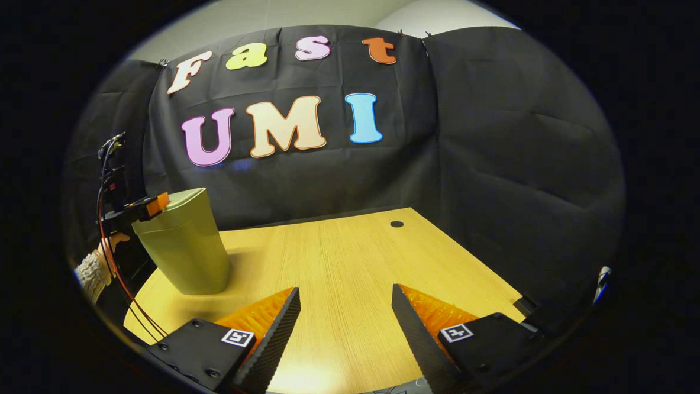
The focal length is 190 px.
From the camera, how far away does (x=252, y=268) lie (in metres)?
0.501

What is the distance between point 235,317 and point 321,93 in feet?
3.162

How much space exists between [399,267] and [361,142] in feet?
2.146

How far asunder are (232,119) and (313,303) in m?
0.902

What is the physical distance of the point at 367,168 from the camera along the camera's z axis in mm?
932

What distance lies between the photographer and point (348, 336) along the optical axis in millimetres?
278

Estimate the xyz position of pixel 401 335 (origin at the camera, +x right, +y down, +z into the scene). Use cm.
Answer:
(10.7, 29.2, 27.1)

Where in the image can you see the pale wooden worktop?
[344,270]

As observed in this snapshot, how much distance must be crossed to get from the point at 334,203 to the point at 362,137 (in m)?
0.386

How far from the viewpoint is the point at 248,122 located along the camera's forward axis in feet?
2.448

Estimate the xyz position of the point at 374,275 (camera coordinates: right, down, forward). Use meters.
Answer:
(0.068, 0.230, 0.465)

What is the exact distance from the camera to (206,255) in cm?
35.9

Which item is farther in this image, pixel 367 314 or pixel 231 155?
pixel 231 155

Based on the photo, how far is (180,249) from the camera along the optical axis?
294 millimetres

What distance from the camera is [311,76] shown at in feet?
2.503

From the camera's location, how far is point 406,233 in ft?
2.253

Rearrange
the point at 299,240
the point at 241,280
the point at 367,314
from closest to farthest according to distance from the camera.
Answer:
the point at 367,314 → the point at 241,280 → the point at 299,240
